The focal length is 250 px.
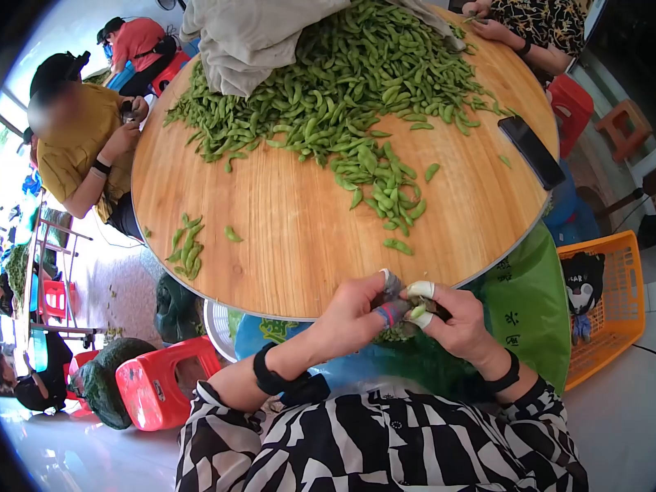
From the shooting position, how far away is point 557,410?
17.8cm

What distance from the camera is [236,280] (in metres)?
0.379

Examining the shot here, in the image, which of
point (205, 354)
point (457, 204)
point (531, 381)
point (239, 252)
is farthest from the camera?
point (205, 354)

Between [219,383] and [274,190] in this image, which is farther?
[274,190]

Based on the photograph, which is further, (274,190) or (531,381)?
(274,190)

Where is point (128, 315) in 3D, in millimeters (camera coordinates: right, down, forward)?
(-1352, 439, 1241)

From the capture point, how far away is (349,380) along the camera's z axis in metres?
0.308

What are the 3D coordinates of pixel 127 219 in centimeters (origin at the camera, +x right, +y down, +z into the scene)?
(-72.0, -10.2, 68.4)

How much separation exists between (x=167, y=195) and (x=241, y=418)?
44.9 cm

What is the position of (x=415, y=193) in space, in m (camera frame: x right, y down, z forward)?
(0.131, -0.081, 0.360)

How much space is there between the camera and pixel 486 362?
9.47 inches

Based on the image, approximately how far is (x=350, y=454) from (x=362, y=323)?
5.05 inches

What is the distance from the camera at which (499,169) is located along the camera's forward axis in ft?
1.133

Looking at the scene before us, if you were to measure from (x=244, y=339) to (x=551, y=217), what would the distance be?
1.090 m

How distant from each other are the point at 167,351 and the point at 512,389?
1048 mm

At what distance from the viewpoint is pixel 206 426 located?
206mm

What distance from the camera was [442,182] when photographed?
0.359m

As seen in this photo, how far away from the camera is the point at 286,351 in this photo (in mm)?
258

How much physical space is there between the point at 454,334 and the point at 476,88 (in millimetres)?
487

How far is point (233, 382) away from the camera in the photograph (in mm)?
261

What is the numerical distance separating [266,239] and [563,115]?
65.84 inches

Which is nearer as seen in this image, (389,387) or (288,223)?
(389,387)

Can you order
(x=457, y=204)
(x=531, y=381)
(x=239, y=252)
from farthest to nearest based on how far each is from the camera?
1. (x=239, y=252)
2. (x=457, y=204)
3. (x=531, y=381)
